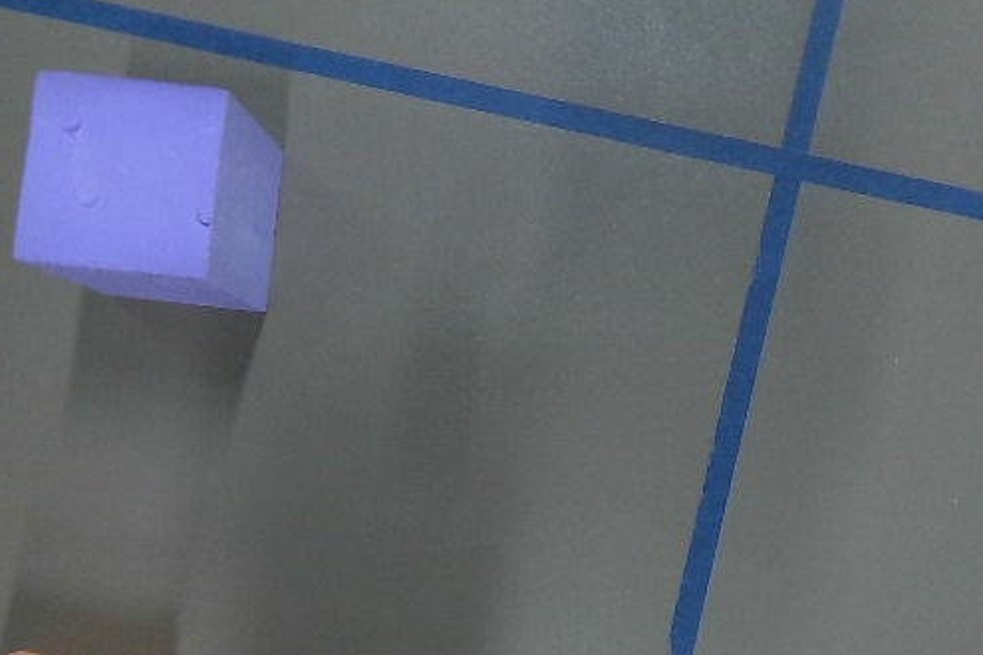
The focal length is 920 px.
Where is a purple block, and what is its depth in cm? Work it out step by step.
Position in the image: (149, 193)
Endpoints: (24, 176), (276, 204)
Size in pixels = sqrt((276 - 24)^2 + (204 - 176)^2) = 254 px
Actual size: about 8.1 cm
Depth = focal length * actual size / size in pixels = 920 * 8.1 / 254 = 29.3 cm
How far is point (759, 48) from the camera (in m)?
0.339
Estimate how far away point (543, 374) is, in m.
0.339
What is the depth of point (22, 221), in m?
0.282
